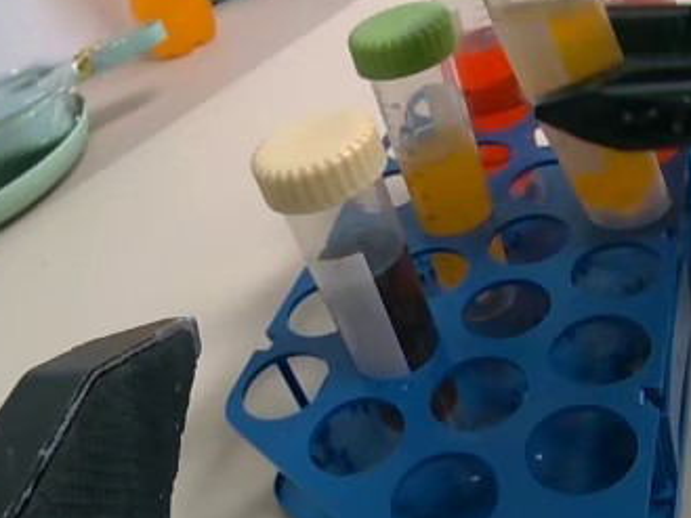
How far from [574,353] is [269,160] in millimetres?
98

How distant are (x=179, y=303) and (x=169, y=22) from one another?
0.37 m

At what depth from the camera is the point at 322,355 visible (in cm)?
25.0

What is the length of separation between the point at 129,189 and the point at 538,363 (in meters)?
0.39

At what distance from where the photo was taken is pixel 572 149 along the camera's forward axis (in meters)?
0.25

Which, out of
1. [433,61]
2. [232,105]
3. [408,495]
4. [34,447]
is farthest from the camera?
[232,105]

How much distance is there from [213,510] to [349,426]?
81mm

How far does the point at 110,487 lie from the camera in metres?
0.08

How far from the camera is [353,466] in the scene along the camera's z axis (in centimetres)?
23.1

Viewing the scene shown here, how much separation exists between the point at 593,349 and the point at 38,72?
525 millimetres

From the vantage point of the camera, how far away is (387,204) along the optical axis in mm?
218

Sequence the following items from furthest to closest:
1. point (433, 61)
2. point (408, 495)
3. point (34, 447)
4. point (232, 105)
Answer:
point (232, 105) > point (433, 61) > point (408, 495) > point (34, 447)

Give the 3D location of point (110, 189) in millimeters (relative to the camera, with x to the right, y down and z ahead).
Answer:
(-152, -45, 556)

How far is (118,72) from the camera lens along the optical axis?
0.74 meters

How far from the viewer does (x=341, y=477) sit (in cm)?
21.1

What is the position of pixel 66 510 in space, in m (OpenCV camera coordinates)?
(-0.023, 0.021, 0.069)

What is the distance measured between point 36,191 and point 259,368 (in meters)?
0.37

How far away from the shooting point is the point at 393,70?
10.02 inches

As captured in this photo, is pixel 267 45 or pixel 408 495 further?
pixel 267 45

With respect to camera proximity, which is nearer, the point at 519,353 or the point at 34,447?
the point at 34,447

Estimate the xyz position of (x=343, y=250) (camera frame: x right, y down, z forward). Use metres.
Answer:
(0.000, -0.002, 0.214)

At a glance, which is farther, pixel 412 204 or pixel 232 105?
pixel 232 105

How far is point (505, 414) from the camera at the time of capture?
0.751 ft
